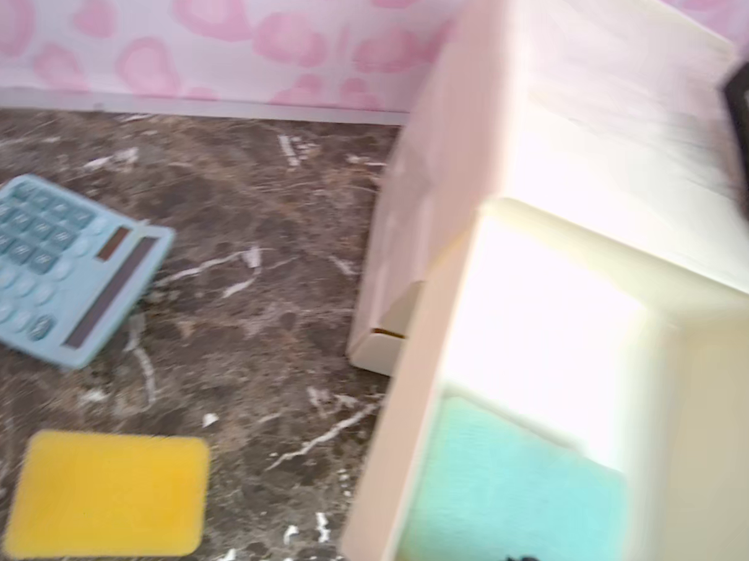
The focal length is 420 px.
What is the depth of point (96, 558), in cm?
27.3
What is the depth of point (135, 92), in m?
0.422
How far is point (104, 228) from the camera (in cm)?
32.6
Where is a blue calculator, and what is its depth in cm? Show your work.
Pixel: (39, 269)
Edge pixels: (5, 342), (71, 192)
Size in pixels = √((71 - 5)² + (342 - 192)²) = 164 px
Actual size ≈ 12.2 cm
Distance = focal length × actual size / size in pixels = 420 × 12.2 / 164 = 31.2 cm
